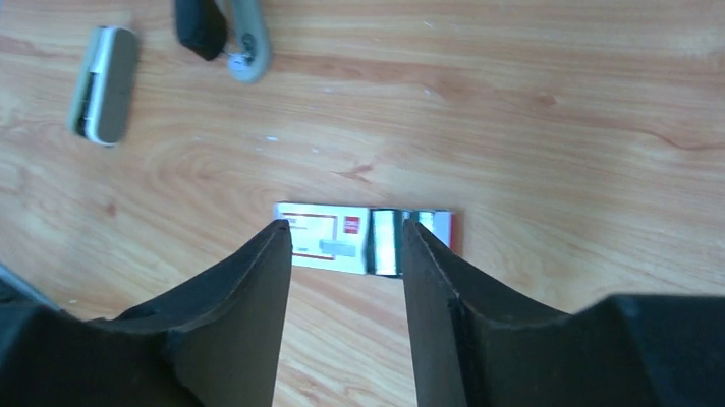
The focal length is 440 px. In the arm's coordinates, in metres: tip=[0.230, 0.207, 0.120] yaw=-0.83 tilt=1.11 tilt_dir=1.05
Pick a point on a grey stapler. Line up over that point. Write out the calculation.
Grey stapler: pixel (106, 78)
Spot straight below the gripper: (438, 236)
Error right in the image: about -0.282 m
Error up in the image: about 0.139 m
Image right, in the arm's axes = (cos(yaw), sin(yaw)) = (cos(-0.83), sin(-0.83)) = (0.675, -0.738)
Image up, in the arm's axes = (-sin(yaw), cos(yaw)) = (0.738, 0.675)
Move = error right * image right + error up * image up = -0.282 * (0.675, -0.738) + 0.139 * (0.738, 0.675) = (-0.088, 0.302) m
New position = tip + move = (0.230, 0.207) + (-0.088, 0.302) = (0.142, 0.509) m
Distance to move = sqrt((-0.088)^2 + 0.302^2) = 0.315 m
Already lined up (within 0.02 m)? 0.315 >= 0.02, so no
